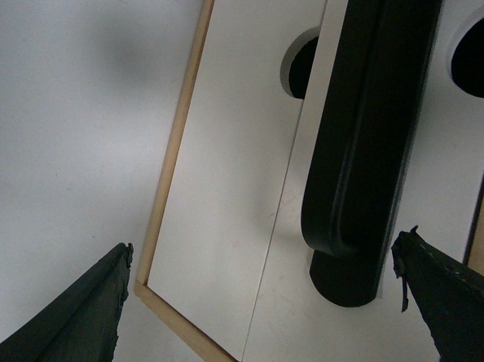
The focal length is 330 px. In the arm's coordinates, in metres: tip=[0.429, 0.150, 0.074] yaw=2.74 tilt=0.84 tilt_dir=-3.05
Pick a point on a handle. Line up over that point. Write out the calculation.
Handle: pixel (368, 119)
Where the gripper would land: (64, 174)
Gap right in the picture: about 0.037 m
Gap up in the picture: about 0.039 m
Picture right, in the arm's axes = (cos(yaw), sin(yaw)) = (cos(2.74), sin(2.74)) = (-0.920, 0.391)
Picture up, in the arm's axes = (-sin(yaw), cos(yaw)) = (-0.391, -0.920)
Move = gap right * picture right + gap up * picture up = 0.037 * (-0.920, 0.391) + 0.039 * (-0.391, -0.920) = (-0.049, -0.021) m
Goal = tip + move = (0.429, 0.150) + (-0.049, -0.021) = (0.380, 0.129) m
Length of the move = sqrt((-0.049)^2 + (-0.021)^2) = 0.053 m
Already lined up (within 0.02 m)? 0.053 >= 0.02, so no
